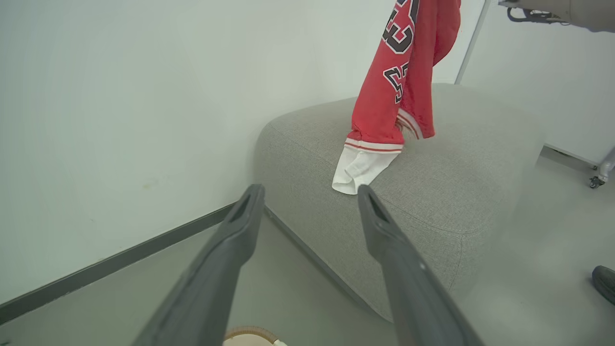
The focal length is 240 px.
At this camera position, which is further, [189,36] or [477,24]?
[477,24]

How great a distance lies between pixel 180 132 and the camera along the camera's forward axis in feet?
1.763

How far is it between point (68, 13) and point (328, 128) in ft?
1.622

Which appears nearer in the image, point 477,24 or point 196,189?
point 196,189

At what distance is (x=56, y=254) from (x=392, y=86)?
76.0 centimetres

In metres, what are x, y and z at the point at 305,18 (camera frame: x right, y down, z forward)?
(-0.011, -0.435, 0.605)

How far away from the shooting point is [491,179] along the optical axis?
0.464 m

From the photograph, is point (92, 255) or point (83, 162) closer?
point (83, 162)

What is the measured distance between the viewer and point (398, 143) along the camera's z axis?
415 mm

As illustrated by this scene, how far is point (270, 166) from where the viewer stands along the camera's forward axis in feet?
1.935

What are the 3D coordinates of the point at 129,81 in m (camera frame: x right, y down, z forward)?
(-0.340, -0.193, 0.426)

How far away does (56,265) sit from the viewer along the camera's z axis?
19.09 inches

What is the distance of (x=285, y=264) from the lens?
66.0 cm

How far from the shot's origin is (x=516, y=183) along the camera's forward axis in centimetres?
50.6

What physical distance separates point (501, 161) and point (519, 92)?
3.908ft

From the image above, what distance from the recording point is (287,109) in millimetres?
719

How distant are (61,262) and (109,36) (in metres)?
0.496
